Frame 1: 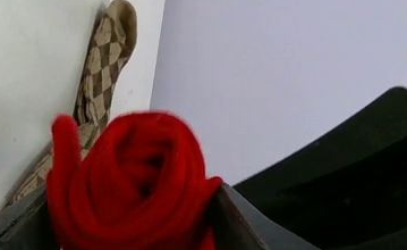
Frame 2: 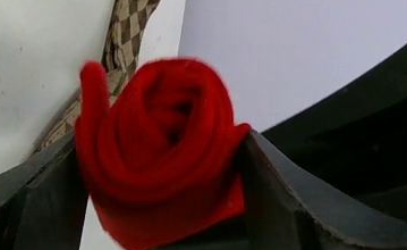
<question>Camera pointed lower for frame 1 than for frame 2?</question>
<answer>No</answer>
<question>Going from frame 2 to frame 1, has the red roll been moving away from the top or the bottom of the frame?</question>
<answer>The top</answer>
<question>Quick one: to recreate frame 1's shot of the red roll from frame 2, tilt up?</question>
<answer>Yes</answer>
